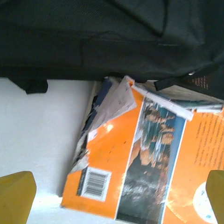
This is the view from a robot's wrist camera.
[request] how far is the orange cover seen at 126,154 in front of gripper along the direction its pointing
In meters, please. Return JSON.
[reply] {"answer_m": 0.090}
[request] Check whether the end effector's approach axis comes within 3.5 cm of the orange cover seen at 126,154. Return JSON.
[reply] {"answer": false}
